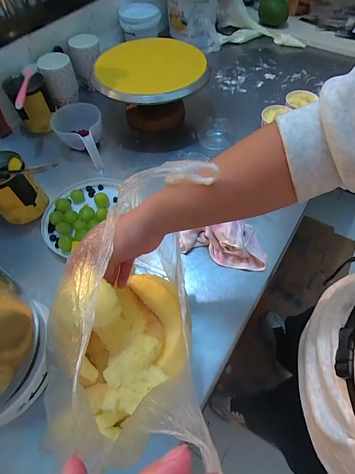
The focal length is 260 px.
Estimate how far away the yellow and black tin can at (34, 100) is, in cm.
68.3
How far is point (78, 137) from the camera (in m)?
0.617
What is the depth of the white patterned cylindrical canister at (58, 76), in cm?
70.6
